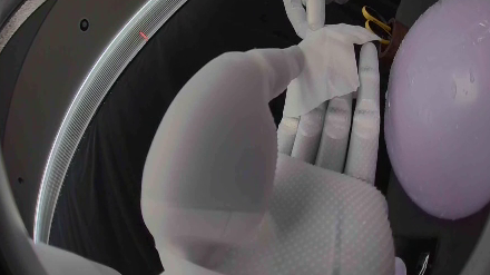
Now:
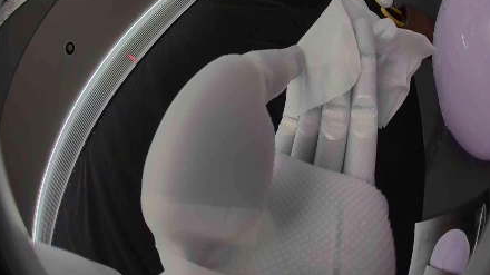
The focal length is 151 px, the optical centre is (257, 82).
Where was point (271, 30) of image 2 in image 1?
[275, 21]
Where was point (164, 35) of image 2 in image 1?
[175, 15]
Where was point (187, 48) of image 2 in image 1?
[196, 30]
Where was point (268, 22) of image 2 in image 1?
[274, 13]
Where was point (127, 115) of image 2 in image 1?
[137, 88]
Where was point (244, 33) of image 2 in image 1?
[250, 21]
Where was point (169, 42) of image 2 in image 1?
[179, 23]
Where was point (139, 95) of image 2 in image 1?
[149, 71]
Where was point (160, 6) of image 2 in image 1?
out of view
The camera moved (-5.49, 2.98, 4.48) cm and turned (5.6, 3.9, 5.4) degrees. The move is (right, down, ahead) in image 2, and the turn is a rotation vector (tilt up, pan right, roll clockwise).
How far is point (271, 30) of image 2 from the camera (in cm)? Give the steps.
Same point in image 1: (275, 21)
Lens distortion: too large to triangulate
Depth by eye ≈ 88.2 cm
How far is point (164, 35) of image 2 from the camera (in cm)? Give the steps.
Same point in image 1: (175, 15)
Lens distortion: too large to triangulate
Depth by eye ≈ 108.1 cm
